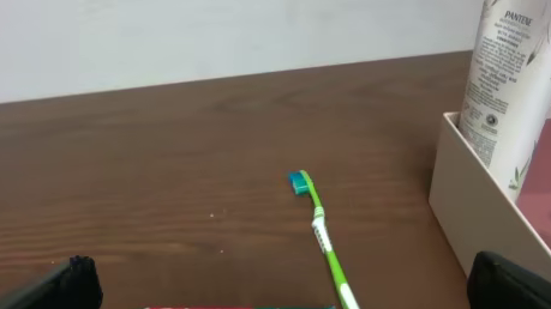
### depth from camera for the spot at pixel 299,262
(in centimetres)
approximately 31.1 centimetres

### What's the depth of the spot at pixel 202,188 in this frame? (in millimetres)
approximately 396 millimetres

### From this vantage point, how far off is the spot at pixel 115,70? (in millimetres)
approximately 594 millimetres

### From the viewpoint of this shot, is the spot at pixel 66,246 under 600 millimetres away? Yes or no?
yes

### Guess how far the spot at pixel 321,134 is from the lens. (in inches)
approximately 18.1 inches

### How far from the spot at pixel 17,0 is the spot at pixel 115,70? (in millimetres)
approximately 155 millimetres

